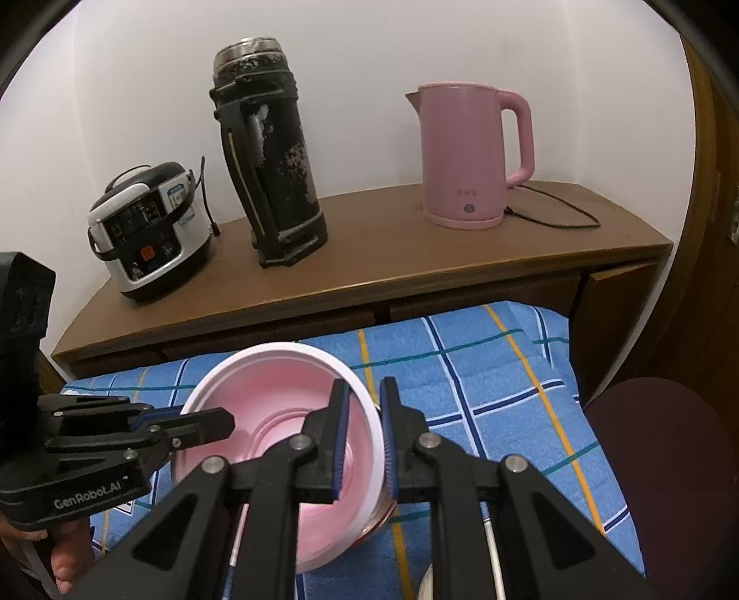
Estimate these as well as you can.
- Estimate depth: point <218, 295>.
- About 353 mm
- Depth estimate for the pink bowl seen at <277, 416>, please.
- About 164 mm
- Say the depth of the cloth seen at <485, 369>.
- About 257 mm
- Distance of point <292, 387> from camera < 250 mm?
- Yes
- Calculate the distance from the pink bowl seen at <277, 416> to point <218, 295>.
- About 254 mm
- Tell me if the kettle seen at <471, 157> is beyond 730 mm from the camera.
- No
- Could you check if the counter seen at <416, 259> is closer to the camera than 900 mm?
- Yes
